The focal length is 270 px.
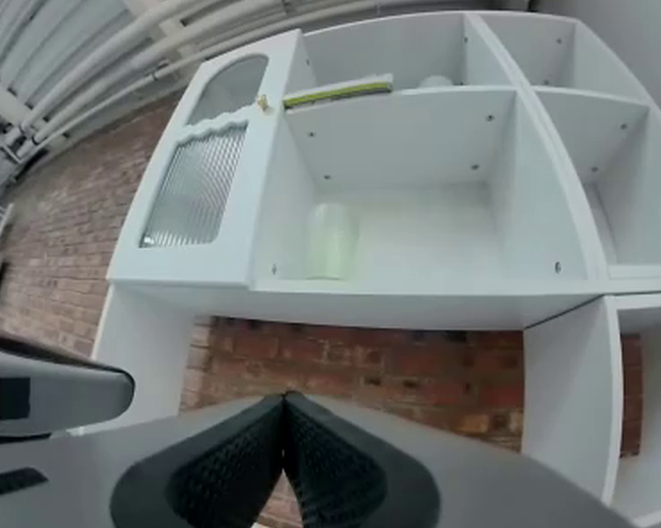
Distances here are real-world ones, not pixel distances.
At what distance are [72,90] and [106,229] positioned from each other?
1.253 meters

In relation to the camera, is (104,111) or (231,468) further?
(104,111)

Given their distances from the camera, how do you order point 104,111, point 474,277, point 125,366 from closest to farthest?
point 125,366 → point 474,277 → point 104,111

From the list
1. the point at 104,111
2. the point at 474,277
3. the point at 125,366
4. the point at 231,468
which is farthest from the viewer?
the point at 104,111

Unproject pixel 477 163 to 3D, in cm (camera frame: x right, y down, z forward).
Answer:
(30.4, -20.1, 50.8)

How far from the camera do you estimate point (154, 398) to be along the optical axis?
454 mm

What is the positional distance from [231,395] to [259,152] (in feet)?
1.768

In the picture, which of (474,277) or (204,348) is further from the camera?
(204,348)

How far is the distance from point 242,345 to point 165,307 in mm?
208

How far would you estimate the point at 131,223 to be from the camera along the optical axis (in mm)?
403

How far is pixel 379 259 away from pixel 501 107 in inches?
13.91

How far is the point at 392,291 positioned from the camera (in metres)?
0.282

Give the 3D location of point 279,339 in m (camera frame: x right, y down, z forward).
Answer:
(-0.115, 0.177, 0.605)

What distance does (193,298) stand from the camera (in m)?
0.426

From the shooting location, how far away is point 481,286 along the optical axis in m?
0.265

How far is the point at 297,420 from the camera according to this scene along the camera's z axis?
0.312 feet

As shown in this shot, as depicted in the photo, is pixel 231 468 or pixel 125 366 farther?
pixel 125 366

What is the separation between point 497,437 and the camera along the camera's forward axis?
0.446 metres

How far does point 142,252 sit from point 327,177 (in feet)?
1.342

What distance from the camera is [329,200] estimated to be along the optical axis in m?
0.628

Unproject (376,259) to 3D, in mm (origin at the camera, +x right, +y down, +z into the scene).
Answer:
(94, -9, 556)

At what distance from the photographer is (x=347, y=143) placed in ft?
1.598

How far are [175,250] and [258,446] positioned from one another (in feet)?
1.131
